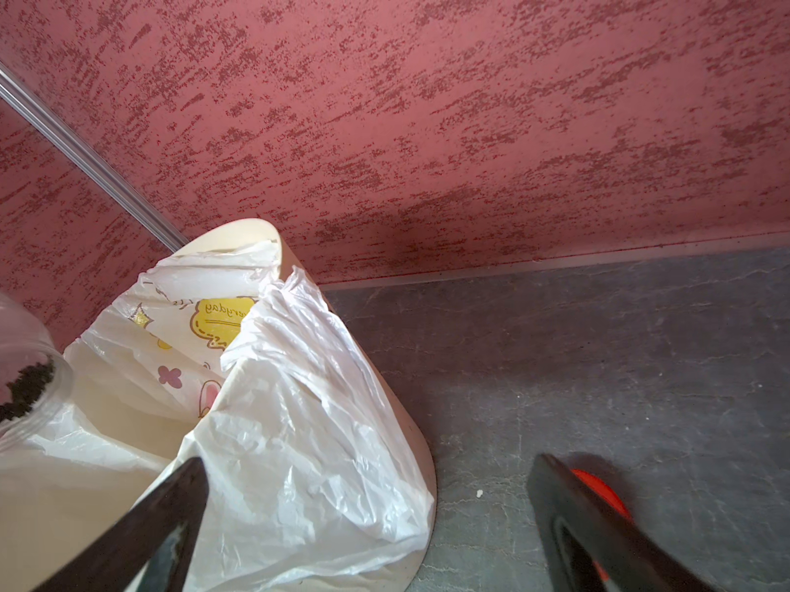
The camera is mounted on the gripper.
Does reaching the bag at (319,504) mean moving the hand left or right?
left
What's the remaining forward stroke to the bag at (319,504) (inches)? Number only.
1.5
